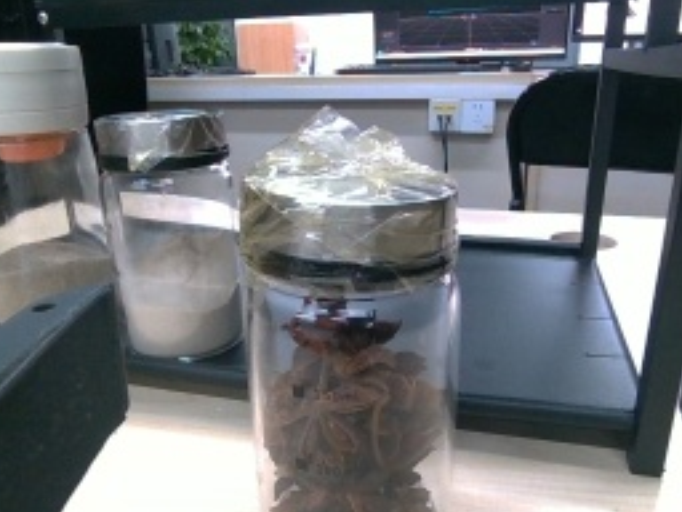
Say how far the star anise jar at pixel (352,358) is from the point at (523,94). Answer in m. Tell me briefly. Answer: approx 1.10 m
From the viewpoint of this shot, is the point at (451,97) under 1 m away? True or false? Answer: false
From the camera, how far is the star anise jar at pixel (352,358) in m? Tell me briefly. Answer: Close to 0.16 m.
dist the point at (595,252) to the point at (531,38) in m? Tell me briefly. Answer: They're about 1.96 m apart.
